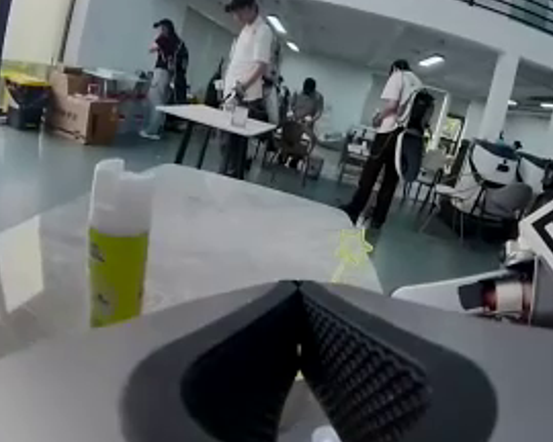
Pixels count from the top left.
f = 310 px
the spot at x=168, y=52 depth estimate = 335 cm
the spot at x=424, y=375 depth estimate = 12 cm
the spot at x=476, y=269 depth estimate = 243 cm
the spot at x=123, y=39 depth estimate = 357 cm
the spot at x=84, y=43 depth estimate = 300 cm
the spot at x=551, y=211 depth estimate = 22 cm
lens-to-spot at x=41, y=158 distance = 236 cm
